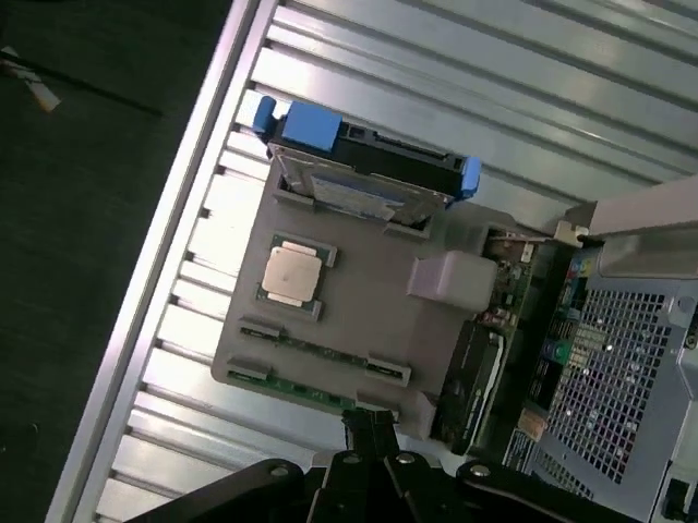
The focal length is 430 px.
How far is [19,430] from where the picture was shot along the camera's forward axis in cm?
118.1

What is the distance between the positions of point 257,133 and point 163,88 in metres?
1.191

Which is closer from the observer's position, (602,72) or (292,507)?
(292,507)

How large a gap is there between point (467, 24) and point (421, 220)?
210mm

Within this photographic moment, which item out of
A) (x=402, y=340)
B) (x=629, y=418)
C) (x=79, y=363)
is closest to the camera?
(x=629, y=418)

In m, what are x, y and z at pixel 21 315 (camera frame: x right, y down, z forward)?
(-0.921, 0.138, 1.196)

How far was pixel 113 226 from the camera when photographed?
120.4cm

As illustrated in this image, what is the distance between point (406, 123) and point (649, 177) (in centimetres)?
22.5

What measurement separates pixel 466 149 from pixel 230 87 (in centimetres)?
21.5

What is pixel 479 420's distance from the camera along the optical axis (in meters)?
0.296

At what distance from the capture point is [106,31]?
1227 millimetres

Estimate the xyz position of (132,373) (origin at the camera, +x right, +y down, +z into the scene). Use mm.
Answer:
(-186, 92, 368)

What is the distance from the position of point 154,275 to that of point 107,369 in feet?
0.298

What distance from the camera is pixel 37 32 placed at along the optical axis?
1.227 m

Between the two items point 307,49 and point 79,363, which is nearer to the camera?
point 307,49

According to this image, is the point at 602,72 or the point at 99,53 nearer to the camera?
the point at 602,72

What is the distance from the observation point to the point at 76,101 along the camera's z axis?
1218mm

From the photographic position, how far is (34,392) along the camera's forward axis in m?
1.186

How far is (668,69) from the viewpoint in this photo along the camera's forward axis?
0.384m

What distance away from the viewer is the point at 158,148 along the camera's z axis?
121.1 centimetres

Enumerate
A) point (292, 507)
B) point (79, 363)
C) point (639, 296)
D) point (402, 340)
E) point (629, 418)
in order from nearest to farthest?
1. point (292, 507)
2. point (629, 418)
3. point (639, 296)
4. point (402, 340)
5. point (79, 363)

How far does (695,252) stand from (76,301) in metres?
1.359

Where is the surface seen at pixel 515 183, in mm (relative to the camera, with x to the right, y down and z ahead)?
(151, -75, 387)
